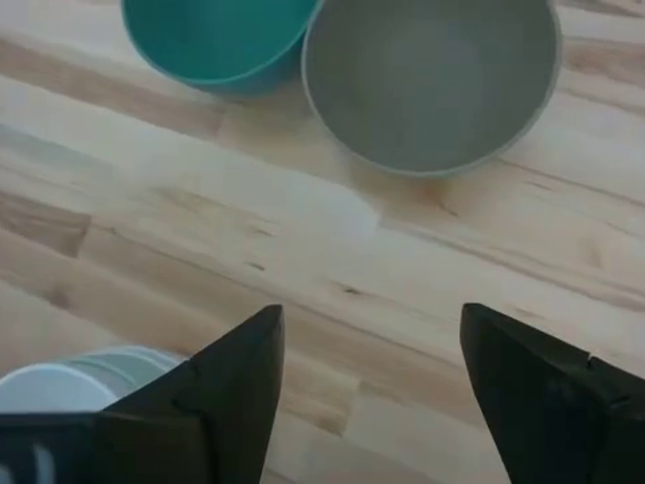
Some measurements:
(1) How far must the jaws travel forward to reach the level of the white bowl at (67, 385)? Roughly is fine.
Solution: Roughly 101 mm
(2) Looking at the image, is the teal bowl at (223, 45) situated on the gripper's left or right?
Solution: Left
(3) Please estimate how far the taupe grey bowl at (429, 71) lies ahead of the gripper tips along its pointing axis. Roughly is fine.
Solution: Roughly 228 mm
(4) Please give the horizontal and the vertical move that line up the jaws with the taupe grey bowl at (429, 71). Roughly is fine.
Solution: Right 58 mm / up 61 mm
(5) If I want the fingers aimed exactly at the white bowl at (67, 385), how do I shift them without going forward? Roughly is fine.
Solution: Left 156 mm / down 102 mm
